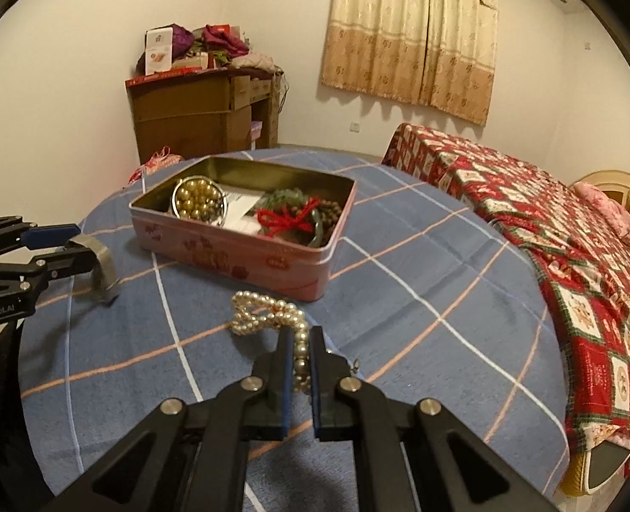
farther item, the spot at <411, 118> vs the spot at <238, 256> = the spot at <411, 118>
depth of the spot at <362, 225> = 29 cm
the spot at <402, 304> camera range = 20 cm
